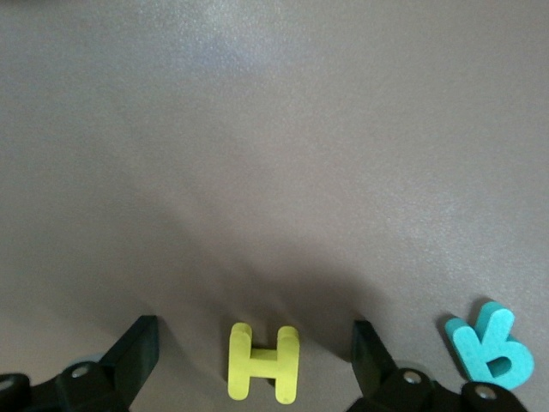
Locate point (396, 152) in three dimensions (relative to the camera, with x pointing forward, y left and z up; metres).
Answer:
(0.131, -0.047, 0.023)

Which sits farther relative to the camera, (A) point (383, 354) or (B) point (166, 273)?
(B) point (166, 273)

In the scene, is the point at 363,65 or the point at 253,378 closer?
the point at 363,65

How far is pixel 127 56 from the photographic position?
5.11 inches

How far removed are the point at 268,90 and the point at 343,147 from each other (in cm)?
3.7

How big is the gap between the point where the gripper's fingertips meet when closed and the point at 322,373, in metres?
0.037

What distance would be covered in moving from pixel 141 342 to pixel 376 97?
134 millimetres

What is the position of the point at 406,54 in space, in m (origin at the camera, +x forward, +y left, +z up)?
(0.126, -0.049, 0.059)

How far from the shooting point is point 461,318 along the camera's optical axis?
14.0 centimetres

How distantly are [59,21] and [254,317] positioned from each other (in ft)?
0.467

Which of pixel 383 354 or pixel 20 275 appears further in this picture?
pixel 20 275

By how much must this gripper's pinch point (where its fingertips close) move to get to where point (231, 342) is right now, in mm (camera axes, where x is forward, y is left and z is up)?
(-27, 9, 8)

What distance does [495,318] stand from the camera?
13.2 centimetres

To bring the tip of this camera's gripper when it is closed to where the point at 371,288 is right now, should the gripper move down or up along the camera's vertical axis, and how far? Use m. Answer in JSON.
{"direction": "up", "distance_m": 0.029}

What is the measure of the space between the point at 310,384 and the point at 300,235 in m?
0.068

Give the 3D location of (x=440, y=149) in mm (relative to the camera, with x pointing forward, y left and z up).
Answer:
(130, -64, 24)

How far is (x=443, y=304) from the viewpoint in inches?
5.48

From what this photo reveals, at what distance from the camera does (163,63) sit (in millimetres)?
130

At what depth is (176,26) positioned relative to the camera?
0.127 metres

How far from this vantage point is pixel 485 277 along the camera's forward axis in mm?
137

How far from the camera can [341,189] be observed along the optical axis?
0.134 metres

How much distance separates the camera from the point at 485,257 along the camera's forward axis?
0.136 m

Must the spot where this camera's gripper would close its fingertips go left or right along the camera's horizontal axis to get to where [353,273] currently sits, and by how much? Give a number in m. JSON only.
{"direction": "right", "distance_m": 0.042}

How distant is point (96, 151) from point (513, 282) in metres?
0.181

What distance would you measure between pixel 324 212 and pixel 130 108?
3.48 inches
